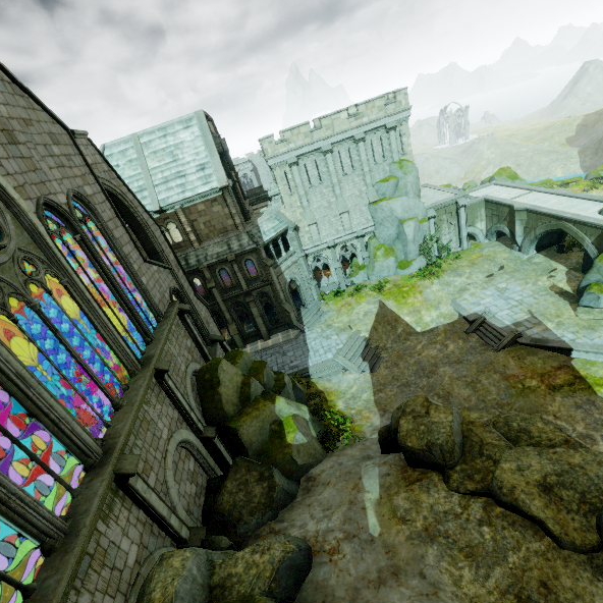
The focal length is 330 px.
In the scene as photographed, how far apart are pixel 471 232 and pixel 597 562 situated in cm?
3337

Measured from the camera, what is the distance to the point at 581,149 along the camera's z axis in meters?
65.3

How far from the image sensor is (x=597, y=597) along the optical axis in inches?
296

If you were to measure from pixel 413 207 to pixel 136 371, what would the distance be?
28631mm

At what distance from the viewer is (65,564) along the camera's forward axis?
279 inches

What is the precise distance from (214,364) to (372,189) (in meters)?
23.5

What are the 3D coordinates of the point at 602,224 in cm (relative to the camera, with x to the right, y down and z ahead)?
(2149, -547, 2287)

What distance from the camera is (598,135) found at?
208 ft

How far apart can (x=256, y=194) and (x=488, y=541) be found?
145 ft

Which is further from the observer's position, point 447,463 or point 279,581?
point 447,463

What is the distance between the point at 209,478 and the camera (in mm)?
15865

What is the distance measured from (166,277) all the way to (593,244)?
30.7 metres

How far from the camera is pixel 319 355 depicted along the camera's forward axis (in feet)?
92.9

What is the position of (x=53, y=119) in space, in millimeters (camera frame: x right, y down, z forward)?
(-10548, -7735, 14291)

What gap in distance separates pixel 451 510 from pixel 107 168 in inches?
847

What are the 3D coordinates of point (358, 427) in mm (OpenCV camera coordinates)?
(3523, 7802, 19964)

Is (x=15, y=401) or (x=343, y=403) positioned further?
(x=343, y=403)

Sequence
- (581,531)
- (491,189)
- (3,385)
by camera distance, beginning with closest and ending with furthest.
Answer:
(3,385)
(581,531)
(491,189)

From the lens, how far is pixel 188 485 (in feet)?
45.4

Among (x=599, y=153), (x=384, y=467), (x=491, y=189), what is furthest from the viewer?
(x=599, y=153)

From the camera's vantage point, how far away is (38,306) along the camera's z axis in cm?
974

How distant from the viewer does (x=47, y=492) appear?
804 inches

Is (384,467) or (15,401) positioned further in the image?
(384,467)
